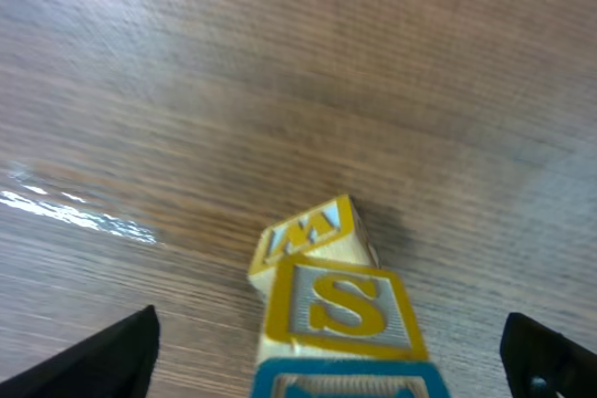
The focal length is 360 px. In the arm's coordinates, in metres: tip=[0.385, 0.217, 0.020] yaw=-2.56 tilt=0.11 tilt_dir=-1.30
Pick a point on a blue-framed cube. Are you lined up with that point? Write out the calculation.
Blue-framed cube: at (345, 380)
Going straight down, the gripper lands at: (327, 272)
Gap right in the picture ≈ 0.002 m
Gap up in the picture ≈ 0.017 m, ignoring height (the point only appears below the landing spot because of the viewpoint)
Picture right, in the arm's axes = (cos(yaw), sin(yaw)) = (cos(-2.56), sin(-2.56)) = (-0.836, -0.549)
Picture up, in the arm's axes = (-sin(yaw), cos(yaw)) = (0.549, -0.836)
Move = gap right × picture right + gap up × picture up = 0.002 × (-0.836, -0.549) + 0.017 × (0.549, -0.836) = (0.008, -0.015) m
Target = tip + move = (0.385, 0.217) + (0.008, -0.015) = (0.393, 0.202) m
Length of the move = √(0.008² + (-0.015)²) = 0.017 m
Lined up (within 0.02 m)? 0.017 < 0.02, so yes
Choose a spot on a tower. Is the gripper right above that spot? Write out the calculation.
Tower: at (336, 310)
Going straight down, the gripper lands at: (327, 272)
Gap right in the picture ≈ 0.001 m
Gap up in the picture ≈ 0.020 m, ignoring height (the point only appears below the landing spot because of the viewpoint)
Picture right, in the arm's axes = (cos(yaw), sin(yaw)) = (cos(-2.56), sin(-2.56)) = (-0.836, -0.549)
Picture up, in the arm's axes = (-sin(yaw), cos(yaw)) = (0.549, -0.836)
Move = gap right × picture right + gap up × picture up = 0.001 × (-0.836, -0.549) + 0.020 × (0.549, -0.836) = (0.010, -0.017) m
Target = tip + move = (0.385, 0.217) + (0.010, -0.017) = (0.395, 0.200) m
Length of the move = √(0.010² + (-0.017)²) = 0.01972 m
Lined up (within 0.02 m)? 0.01972 < 0.02, so yes
